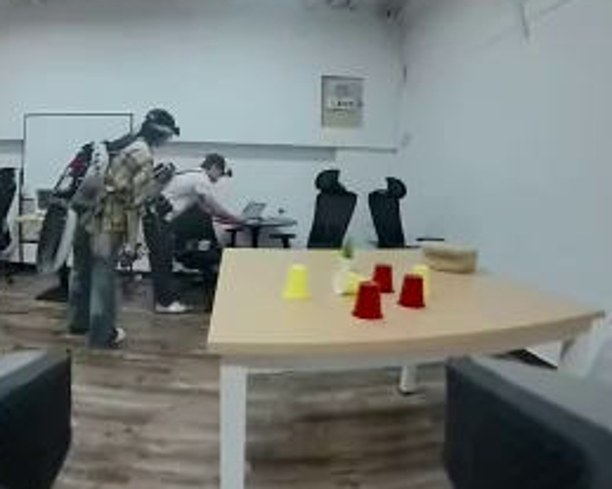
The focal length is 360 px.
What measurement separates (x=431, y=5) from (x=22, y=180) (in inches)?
176.09

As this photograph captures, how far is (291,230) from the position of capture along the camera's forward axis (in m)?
3.650

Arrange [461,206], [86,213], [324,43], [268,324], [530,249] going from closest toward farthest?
[268,324] < [86,213] < [530,249] < [461,206] < [324,43]

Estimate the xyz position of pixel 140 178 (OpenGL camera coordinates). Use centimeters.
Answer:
(-96.4, 37.3, -190.7)

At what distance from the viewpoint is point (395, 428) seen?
5.088 feet

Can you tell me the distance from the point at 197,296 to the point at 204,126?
167.2 cm

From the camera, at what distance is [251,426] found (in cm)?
150.3

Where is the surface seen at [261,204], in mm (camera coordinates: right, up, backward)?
(-408, 367, -3245)

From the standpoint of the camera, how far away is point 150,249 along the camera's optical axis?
102.24 inches

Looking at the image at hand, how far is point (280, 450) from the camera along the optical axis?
1.372 metres

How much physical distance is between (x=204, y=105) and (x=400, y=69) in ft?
7.045

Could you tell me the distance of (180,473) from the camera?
3.831 ft

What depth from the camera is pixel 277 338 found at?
68.3 cm

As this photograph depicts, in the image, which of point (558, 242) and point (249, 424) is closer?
point (249, 424)

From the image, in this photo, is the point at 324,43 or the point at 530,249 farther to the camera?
the point at 324,43

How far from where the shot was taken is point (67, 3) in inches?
108.52

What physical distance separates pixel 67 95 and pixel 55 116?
0.301 m

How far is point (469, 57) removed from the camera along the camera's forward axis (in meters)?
2.488

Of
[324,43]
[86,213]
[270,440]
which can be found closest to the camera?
[270,440]

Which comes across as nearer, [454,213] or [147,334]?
[147,334]

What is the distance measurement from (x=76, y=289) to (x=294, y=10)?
11.011 ft

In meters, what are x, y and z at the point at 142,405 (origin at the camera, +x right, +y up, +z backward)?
(-0.737, -0.780, -1.527)

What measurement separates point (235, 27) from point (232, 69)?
0.473 m
